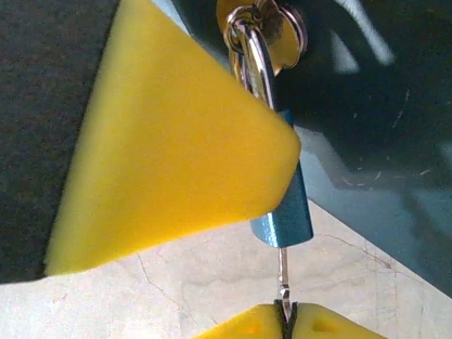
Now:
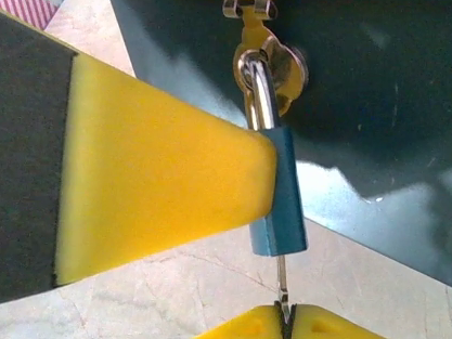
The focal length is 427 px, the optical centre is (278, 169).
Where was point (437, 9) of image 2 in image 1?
moved
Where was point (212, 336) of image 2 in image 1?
on the gripper
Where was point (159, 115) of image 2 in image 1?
moved
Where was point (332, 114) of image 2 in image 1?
moved
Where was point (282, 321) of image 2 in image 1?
on the gripper
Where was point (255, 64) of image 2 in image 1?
moved
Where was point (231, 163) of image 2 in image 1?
moved
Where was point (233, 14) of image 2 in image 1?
moved
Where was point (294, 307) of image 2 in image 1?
on the gripper
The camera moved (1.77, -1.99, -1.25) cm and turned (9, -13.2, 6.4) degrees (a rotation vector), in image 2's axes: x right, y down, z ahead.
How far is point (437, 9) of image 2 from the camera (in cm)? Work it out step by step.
Same point in image 1: it moved, so can't triangulate
Depth ≈ 6.9 cm
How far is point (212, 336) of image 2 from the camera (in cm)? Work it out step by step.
Same point in image 1: it moves with the camera, so can't triangulate
Depth ≈ 7.6 cm
